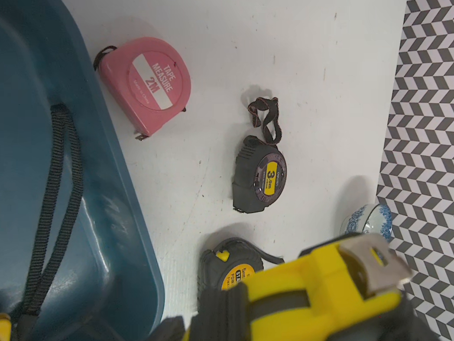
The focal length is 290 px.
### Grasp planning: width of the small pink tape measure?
It's about 61 mm across.

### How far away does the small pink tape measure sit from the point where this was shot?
I'd estimate 231 mm.

